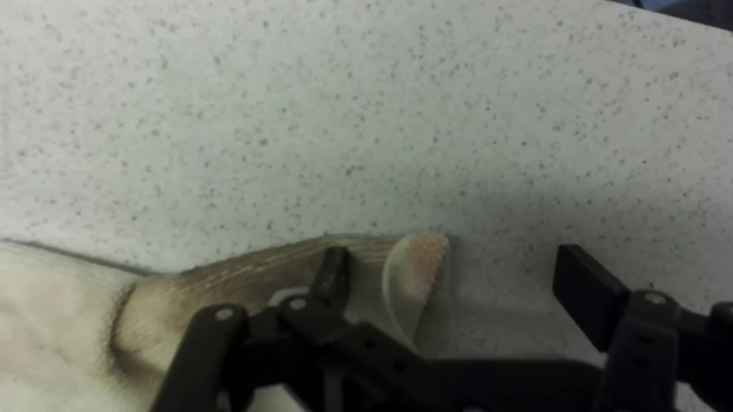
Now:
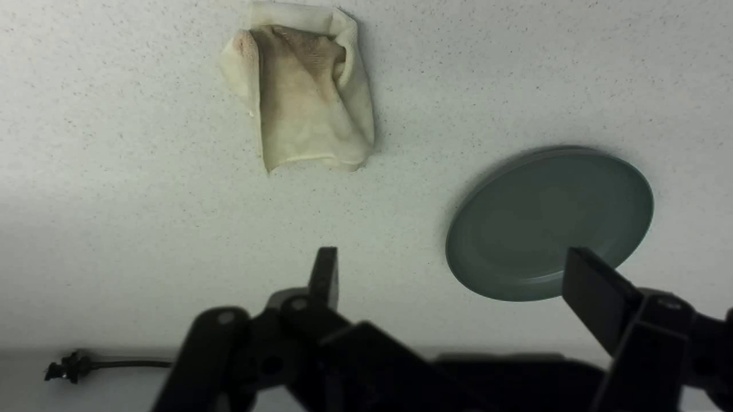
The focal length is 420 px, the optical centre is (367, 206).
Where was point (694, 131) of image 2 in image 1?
out of view
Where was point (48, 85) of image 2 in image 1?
out of view
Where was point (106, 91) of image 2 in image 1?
out of view
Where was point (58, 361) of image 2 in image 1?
out of view
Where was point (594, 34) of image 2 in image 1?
out of view
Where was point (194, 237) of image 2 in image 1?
out of view
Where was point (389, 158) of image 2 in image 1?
out of view
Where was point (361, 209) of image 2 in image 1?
out of view
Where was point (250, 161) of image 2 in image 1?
out of view
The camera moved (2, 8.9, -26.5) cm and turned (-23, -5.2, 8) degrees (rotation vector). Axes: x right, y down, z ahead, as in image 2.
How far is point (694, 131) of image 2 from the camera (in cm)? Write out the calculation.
Same point in image 1: out of view, so can't triangulate
Depth ≈ 47.6 cm
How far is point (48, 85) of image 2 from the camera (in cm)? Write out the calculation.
Same point in image 1: out of view, so can't triangulate
Depth ≈ 41.8 cm
